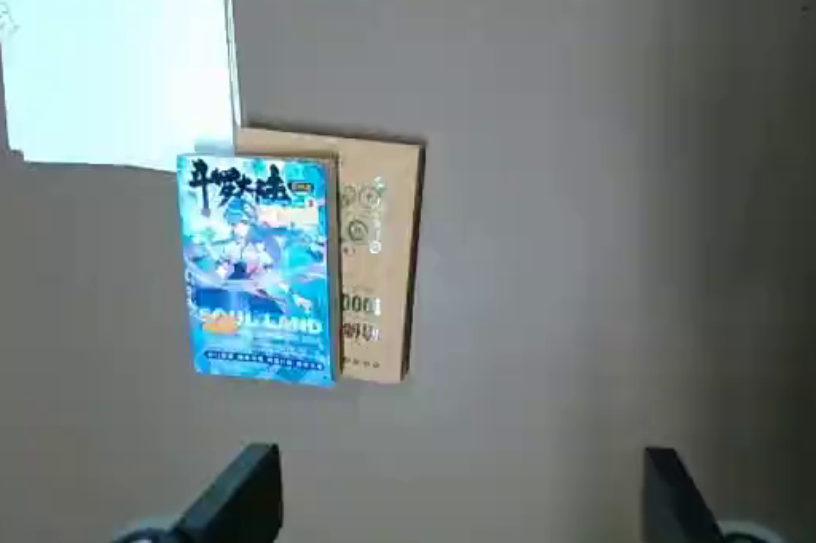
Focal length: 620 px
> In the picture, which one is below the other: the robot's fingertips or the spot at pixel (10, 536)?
The spot at pixel (10, 536)
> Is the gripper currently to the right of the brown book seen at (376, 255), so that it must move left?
Yes
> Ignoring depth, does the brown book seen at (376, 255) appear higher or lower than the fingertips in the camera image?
Higher
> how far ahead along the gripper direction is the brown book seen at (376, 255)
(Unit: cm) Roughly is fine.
42 cm
